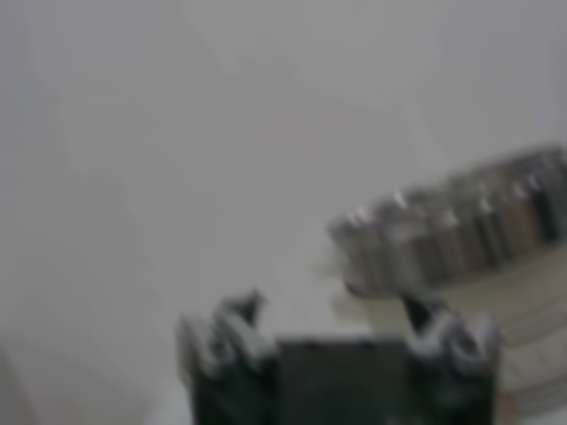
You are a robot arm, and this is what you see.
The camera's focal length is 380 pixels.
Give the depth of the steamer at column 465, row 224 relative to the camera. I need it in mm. 326 mm, roughly.
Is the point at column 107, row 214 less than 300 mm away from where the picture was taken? no
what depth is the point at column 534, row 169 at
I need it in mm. It's about 319 mm away.
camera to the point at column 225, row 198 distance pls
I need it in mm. Approximately 756 mm.
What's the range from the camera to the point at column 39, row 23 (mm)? The camera is 709 mm from the point at column 39, row 23.
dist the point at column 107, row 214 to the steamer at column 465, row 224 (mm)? Straight line: 637 mm.
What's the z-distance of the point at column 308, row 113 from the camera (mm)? It's roughly 772 mm from the lens.
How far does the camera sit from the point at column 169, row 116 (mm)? It's 740 mm away.
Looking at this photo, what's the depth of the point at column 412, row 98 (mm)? 802 mm, roughly.
